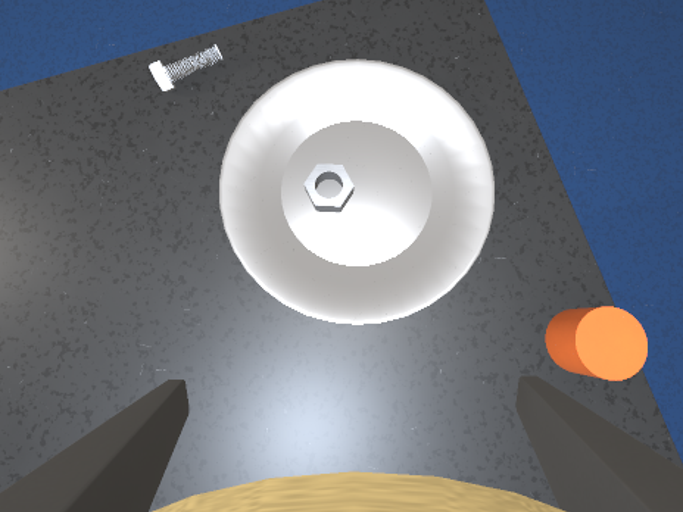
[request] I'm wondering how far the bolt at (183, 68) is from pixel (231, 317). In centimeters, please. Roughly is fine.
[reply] ~24 cm
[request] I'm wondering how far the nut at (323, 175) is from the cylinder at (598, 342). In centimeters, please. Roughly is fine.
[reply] ~26 cm
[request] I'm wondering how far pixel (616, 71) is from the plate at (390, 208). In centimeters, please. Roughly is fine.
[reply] ~125 cm
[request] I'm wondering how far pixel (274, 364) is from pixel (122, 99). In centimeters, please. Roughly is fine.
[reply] ~29 cm
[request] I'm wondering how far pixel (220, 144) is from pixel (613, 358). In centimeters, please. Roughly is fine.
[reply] ~38 cm
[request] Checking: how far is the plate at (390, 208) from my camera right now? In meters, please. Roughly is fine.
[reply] ~0.40 m
